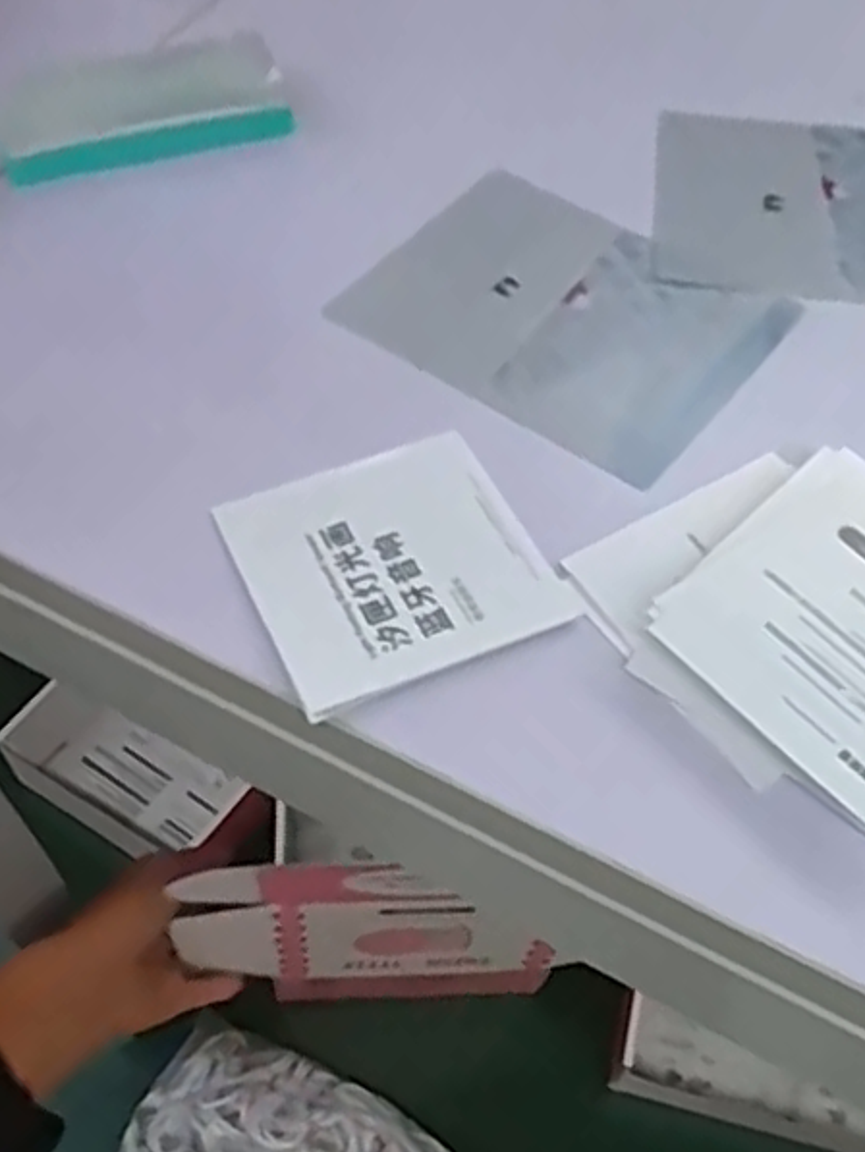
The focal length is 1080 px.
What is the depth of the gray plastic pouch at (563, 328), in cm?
30.3
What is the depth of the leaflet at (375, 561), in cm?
26.0
